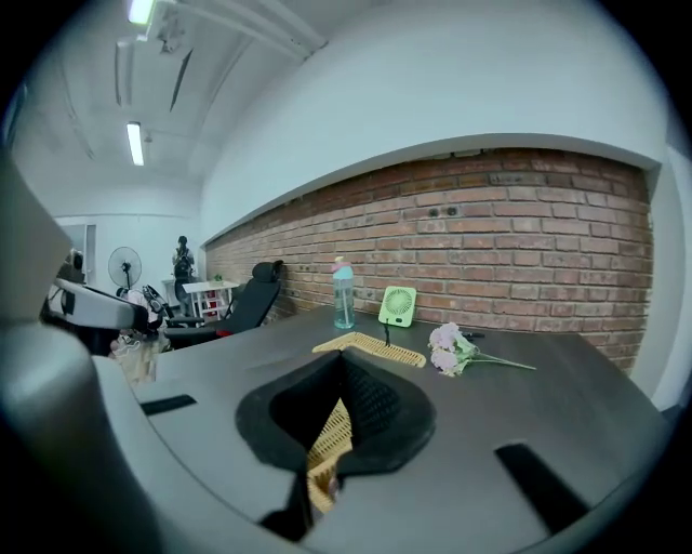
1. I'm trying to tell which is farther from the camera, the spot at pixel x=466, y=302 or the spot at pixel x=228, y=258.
The spot at pixel x=228, y=258
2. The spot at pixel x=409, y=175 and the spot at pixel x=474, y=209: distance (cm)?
~30.6 cm
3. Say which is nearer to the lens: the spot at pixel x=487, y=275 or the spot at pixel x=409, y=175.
The spot at pixel x=487, y=275
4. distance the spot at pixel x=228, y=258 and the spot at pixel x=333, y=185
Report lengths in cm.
~201.0 cm
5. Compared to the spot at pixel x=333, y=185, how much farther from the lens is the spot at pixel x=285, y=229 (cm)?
~28.7 cm
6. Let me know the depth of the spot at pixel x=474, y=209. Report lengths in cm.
~50.0 cm
